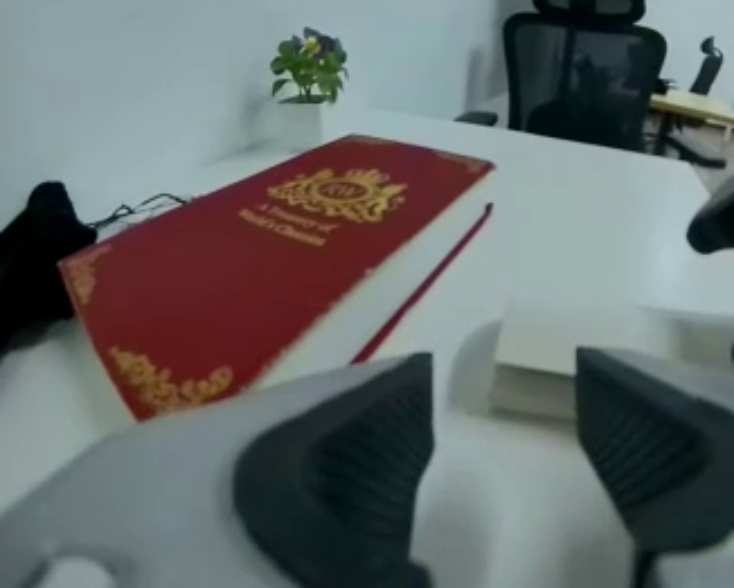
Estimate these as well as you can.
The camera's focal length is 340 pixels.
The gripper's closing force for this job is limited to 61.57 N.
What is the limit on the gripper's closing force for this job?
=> The closing force is limited to 61.57 N.
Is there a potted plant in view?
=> Yes, there is.
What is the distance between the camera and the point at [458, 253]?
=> Roughly 24.7 cm
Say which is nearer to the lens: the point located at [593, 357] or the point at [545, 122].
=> The point located at [593, 357]
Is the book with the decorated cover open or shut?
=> The book is shut.
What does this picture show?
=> A gripper's dark jaws are over a white table holding a red book with gold decoration, a small potted plant, a pale block-like object and a black item, with office chairs behind.
